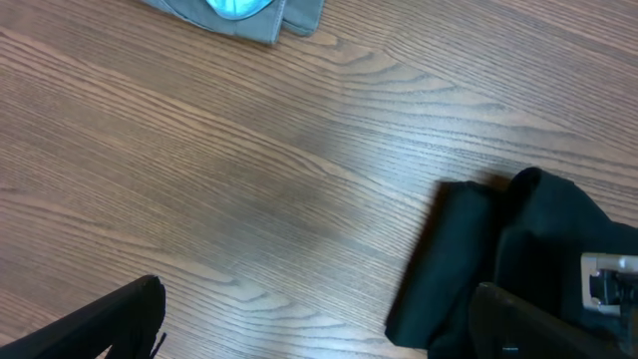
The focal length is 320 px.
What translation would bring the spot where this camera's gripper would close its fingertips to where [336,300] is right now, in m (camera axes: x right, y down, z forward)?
(0.019, 0.100, 0.265)

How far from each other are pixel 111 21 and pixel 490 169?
435mm

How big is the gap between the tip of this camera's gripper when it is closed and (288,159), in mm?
262

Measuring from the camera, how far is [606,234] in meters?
0.291

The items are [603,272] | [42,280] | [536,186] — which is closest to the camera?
[603,272]

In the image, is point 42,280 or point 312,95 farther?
point 42,280

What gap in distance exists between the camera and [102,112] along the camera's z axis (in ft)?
1.157

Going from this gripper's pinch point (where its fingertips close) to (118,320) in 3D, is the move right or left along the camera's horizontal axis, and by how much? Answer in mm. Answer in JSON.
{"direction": "left", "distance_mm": 46}

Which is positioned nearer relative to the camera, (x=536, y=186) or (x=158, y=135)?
(x=536, y=186)

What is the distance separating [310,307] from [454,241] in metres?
0.171

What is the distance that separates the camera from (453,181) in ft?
1.126

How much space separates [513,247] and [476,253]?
0.126 ft

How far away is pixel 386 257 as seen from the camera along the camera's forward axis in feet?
1.161

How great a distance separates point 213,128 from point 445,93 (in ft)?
0.813

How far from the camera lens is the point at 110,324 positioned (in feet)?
0.235

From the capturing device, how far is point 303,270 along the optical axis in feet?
1.177

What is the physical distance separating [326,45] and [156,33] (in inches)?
7.19

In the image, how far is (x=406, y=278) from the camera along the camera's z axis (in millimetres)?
354

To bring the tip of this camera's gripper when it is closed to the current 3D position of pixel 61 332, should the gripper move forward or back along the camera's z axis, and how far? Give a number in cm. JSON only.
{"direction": "back", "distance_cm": 3.5}

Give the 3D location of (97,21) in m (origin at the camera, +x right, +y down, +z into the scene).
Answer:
(-0.240, -0.171, 0.345)

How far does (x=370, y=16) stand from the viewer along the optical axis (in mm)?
333

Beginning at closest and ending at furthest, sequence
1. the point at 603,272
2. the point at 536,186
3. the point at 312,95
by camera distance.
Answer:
the point at 603,272 → the point at 536,186 → the point at 312,95

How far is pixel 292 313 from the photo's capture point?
363 millimetres

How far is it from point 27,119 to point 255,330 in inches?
13.70

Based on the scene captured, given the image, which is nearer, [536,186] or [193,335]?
[536,186]

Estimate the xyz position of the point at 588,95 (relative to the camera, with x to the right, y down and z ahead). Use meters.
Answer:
(0.277, -0.088, 0.330)

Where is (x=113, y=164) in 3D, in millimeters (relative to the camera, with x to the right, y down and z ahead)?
(-230, -18, 357)
